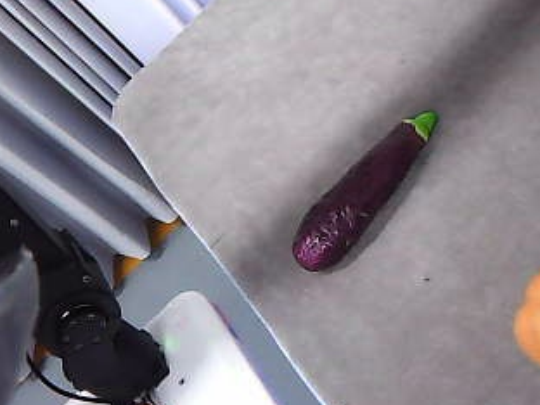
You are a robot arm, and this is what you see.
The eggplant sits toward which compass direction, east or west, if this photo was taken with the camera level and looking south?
West
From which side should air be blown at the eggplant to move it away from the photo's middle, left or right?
Left
